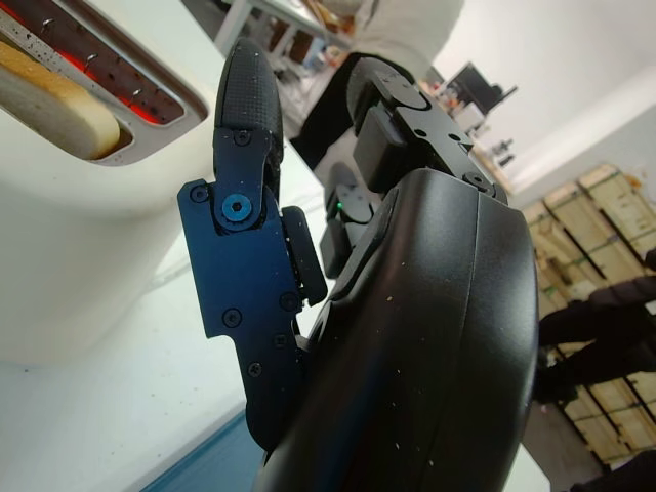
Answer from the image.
From where the picture was taken, pixel (576, 250) is about 2.346 metres away.
The nearer to the camera, of pixel (198, 355) and pixel (557, 107), is pixel (198, 355).
The photo places pixel (60, 467) at a depth of 0.157 metres.
When pixel (120, 446) and pixel (269, 398) are compared by distance to the camera, the closer is pixel (269, 398).
As the crow flies, pixel (198, 355) to pixel (557, 107) is 3.540 metres.
Measured point to point, pixel (576, 250) and pixel (269, 398) are 3.039 metres apart.
Pixel (119, 227) is at a depth of 0.103 metres.
